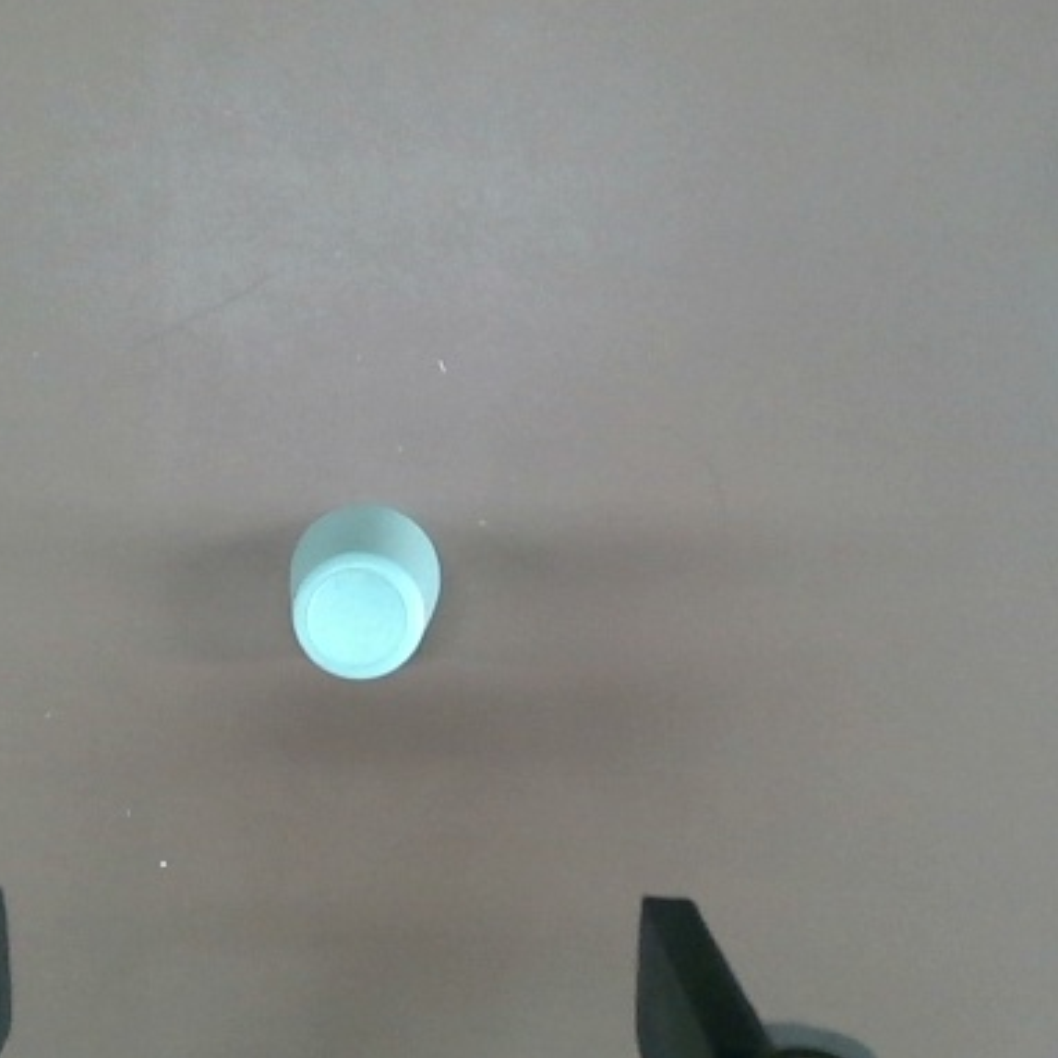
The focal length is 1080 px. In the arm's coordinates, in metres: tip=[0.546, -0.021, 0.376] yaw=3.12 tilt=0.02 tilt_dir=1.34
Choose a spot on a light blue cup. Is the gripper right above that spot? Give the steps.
Light blue cup: pixel (364, 577)
Spot straight below the gripper: (376, 579)
Offset right in the image ≈ -0.005 m
Offset up in the image ≈ 0.001 m
Image right, in the arm's axes = (cos(yaw), sin(yaw)) = (cos(3.12), sin(3.12)) = (-1.000, 0.022)
Image up, in the arm's axes = (-sin(yaw), cos(yaw)) = (-0.022, -1.000)
Move = offset right * image right + offset up * image up = -0.005 * (-1.000, 0.022) + 0.001 * (-0.022, -1.000) = (0.005, -0.001) m
Goal = tip + move = (0.546, -0.021) + (0.005, -0.001) = (0.551, -0.022) m
Distance to move = sqrt(0.005^2 + (-0.001)^2) = 0.005 m
Lined up (within 0.02 m)? 0.005 < 0.02, so yes
